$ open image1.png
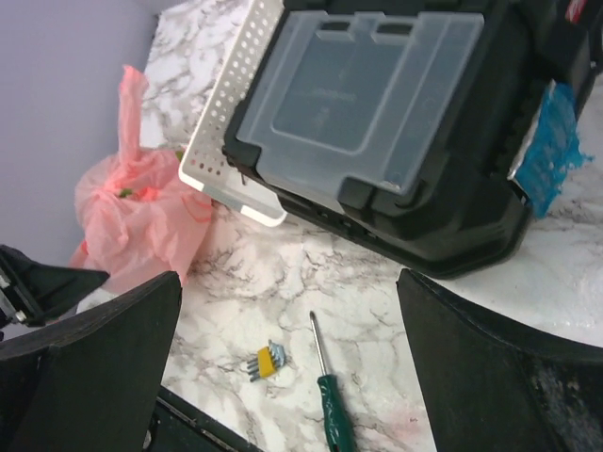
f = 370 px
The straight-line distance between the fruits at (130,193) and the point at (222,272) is 6.7 inches.
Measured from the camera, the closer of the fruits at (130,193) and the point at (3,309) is the point at (3,309).
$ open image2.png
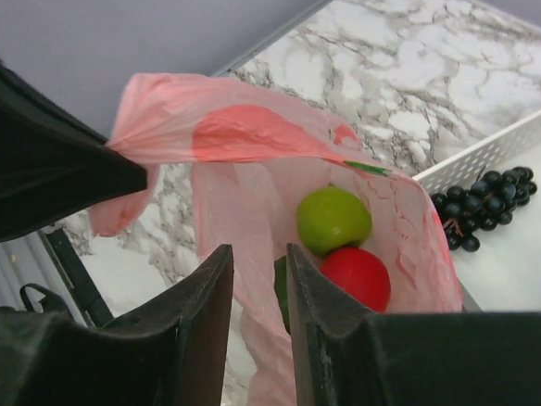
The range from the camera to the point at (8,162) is 6.0 inches.
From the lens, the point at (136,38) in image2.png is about 20.1 inches away.
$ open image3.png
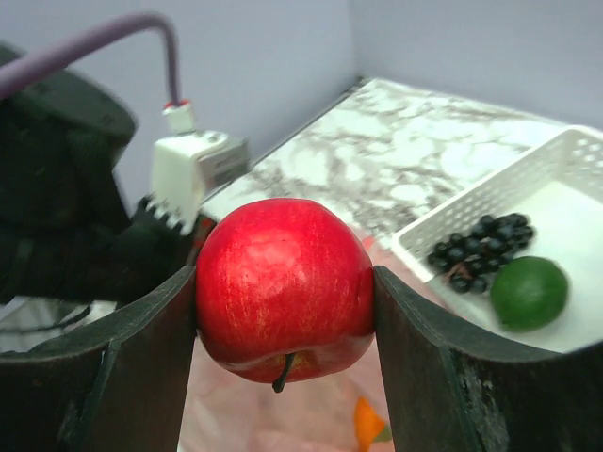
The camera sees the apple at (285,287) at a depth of 4.5 inches.
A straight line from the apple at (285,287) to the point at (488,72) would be 26.0 inches long.
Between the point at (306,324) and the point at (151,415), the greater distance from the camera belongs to the point at (306,324).
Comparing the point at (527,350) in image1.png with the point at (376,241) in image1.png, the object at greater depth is the point at (376,241) in image1.png.
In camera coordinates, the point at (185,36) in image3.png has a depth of 21.5 inches.
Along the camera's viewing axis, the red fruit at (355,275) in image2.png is 13.2 inches out.
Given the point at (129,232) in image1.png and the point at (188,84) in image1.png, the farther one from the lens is the point at (188,84) in image1.png.
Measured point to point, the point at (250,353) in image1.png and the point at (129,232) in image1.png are 9.0 inches apart.
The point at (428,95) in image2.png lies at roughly 20.0 inches from the camera.
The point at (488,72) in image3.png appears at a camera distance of 24.5 inches.
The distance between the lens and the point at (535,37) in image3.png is 21.1 inches.
